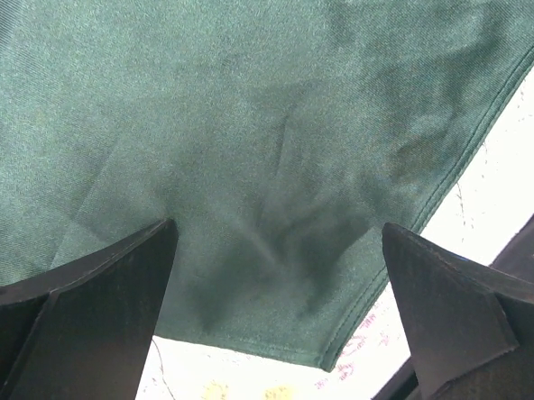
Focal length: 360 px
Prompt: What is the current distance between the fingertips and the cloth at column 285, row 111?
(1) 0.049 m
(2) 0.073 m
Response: 1

